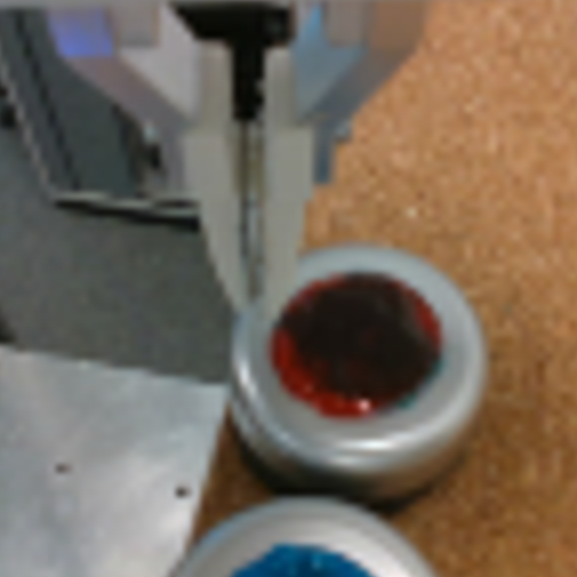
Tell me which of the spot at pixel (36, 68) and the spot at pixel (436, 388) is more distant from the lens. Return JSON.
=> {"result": "spot at pixel (36, 68)"}
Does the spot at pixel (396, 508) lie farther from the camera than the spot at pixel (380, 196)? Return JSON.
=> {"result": false}
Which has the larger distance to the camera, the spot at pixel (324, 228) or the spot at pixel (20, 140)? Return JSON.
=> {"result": "spot at pixel (20, 140)"}
